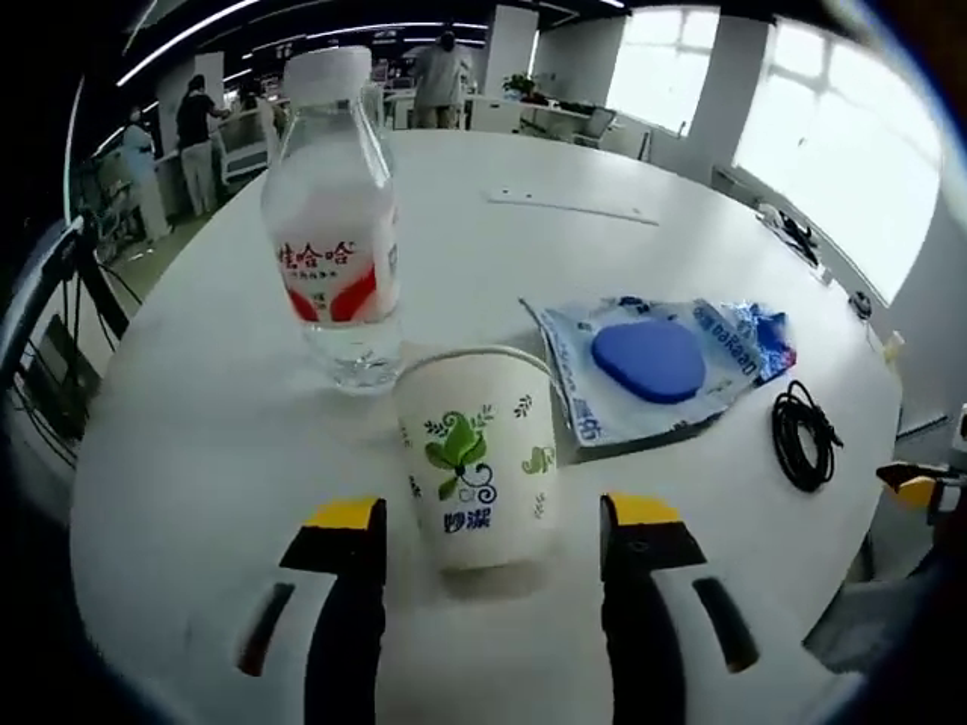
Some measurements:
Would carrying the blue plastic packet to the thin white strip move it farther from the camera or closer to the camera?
farther
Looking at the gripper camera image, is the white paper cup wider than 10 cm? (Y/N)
N
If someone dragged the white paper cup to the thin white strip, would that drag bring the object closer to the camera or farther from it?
farther
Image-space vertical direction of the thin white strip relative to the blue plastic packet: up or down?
up
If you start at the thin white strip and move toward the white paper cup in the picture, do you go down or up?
down
